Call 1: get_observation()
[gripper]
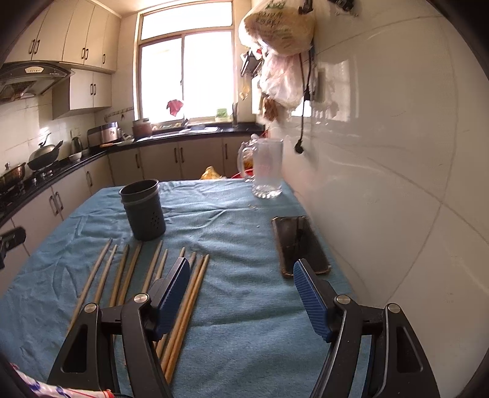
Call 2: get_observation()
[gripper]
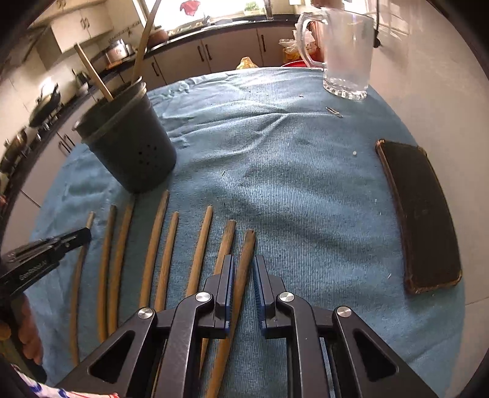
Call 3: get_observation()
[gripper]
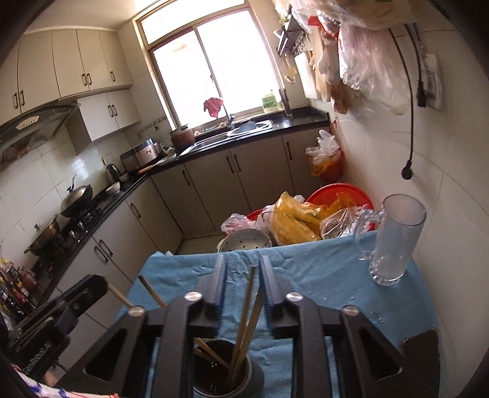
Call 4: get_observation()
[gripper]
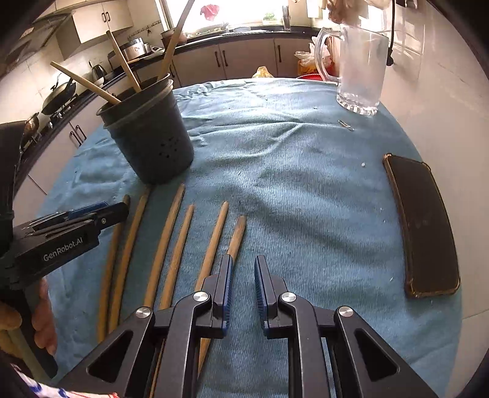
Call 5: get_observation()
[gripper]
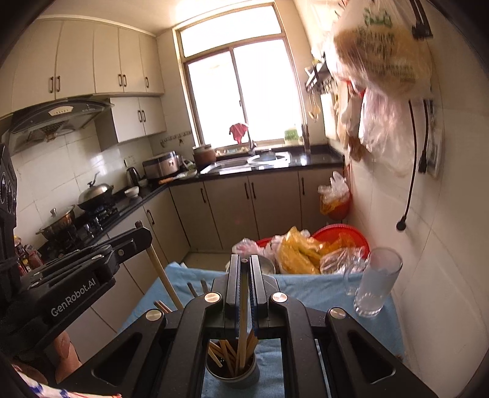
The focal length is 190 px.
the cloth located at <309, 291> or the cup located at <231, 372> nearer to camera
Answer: the cup
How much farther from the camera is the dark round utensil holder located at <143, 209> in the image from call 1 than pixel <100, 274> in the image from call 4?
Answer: 16.7 cm
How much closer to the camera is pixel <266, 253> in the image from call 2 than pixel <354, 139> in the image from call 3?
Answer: 58.5 cm
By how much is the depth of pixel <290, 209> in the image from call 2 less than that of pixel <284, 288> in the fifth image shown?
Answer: 31.7 cm
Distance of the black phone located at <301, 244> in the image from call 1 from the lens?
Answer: 31.6 cm
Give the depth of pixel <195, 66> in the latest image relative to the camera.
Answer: 157.5 cm
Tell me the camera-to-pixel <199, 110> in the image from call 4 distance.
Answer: 28.0 cm
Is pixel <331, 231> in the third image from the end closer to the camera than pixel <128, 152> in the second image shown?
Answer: no
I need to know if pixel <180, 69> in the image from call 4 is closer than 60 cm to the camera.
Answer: no
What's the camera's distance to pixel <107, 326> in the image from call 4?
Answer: 11.3 cm
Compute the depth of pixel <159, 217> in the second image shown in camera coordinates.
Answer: 15.9 cm
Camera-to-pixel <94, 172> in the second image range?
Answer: 23.2 cm
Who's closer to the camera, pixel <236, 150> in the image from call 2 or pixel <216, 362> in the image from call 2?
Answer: pixel <216, 362> in the image from call 2
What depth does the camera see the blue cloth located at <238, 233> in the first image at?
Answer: 36.1 cm
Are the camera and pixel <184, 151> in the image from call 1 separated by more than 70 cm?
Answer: yes
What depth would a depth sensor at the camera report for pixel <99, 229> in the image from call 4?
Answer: 12.9 cm
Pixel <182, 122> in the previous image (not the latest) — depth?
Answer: 17.4 cm
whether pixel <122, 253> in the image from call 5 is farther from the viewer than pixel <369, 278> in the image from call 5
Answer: no
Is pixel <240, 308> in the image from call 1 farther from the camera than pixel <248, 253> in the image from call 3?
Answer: no
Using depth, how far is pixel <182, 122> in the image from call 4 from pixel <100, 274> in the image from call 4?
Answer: 17.8 cm
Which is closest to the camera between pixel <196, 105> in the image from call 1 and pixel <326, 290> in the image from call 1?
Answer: pixel <326, 290> in the image from call 1
